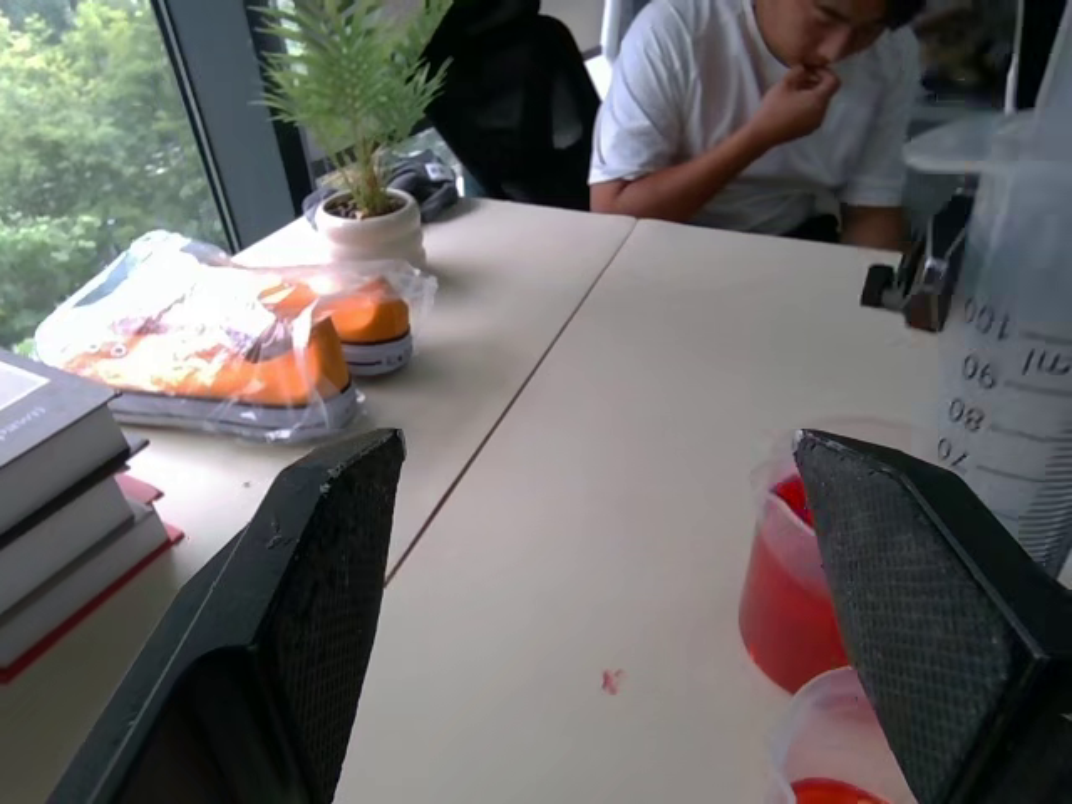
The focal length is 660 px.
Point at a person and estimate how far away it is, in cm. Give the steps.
Location: (754, 101)
Edges: (607, 96), (907, 125)
Size in the image = sqrt((907 - 607)^2 + (125 - 96)^2) = 301 px
True size: about 45.3 cm
Distance = focal length * true size / size in the image = 660 * 45.3 / 301 = 99.3 cm
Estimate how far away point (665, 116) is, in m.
0.946
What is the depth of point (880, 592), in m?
0.079
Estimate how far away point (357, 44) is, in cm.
48.2
